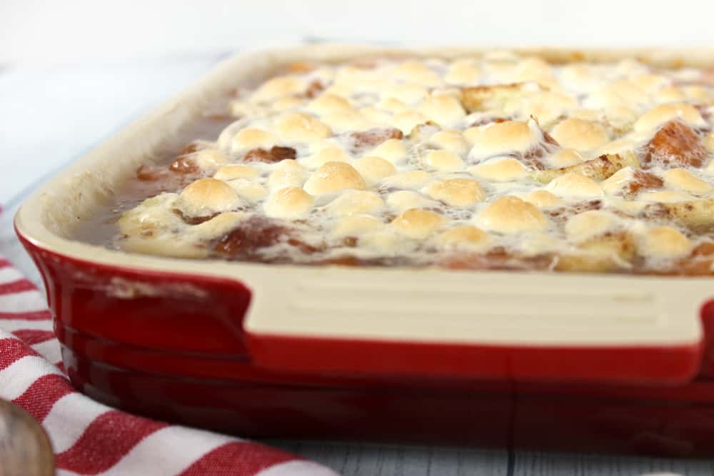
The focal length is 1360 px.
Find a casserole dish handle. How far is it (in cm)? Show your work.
Pixel: (479, 325)
Opposite edges: (243, 322), (700, 332)
Size in pixels = √((700 - 243)² + (332 - 322)²) = 457 px
True size ≈ 11.3 cm
Distance = focal length · true size / size in pixels = 1360 · 11.3 / 457 = 33.6 cm
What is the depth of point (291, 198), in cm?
43.3
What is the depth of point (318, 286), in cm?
34.7
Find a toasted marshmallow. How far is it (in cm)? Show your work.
Pixel: (511, 216)
Opposite edges: (476, 215), (547, 219)
Size in pixels = √((547 - 476)² + (219 - 215)²) = 71 px
True size ≈ 2.1 cm
Distance = focal length · true size / size in pixels = 1360 · 2.1 / 71 = 40.2 cm
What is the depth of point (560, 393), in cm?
35.6
